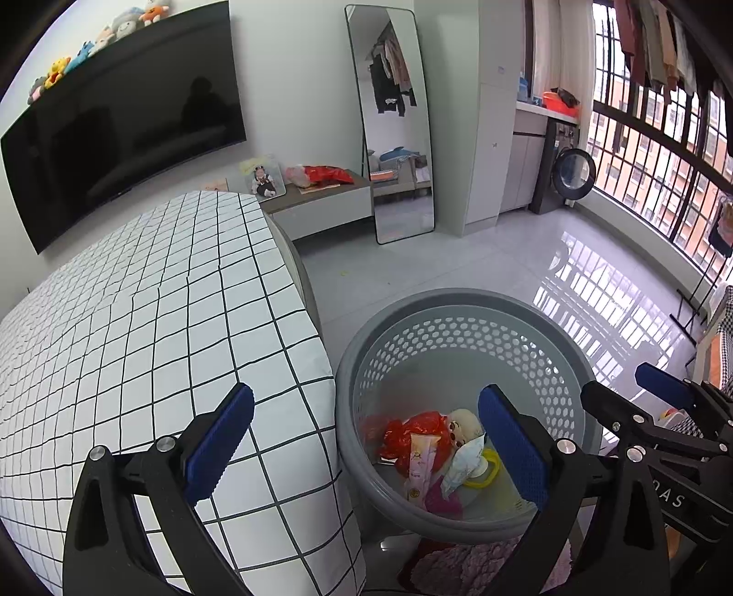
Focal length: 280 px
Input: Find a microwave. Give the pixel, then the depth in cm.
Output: not in view
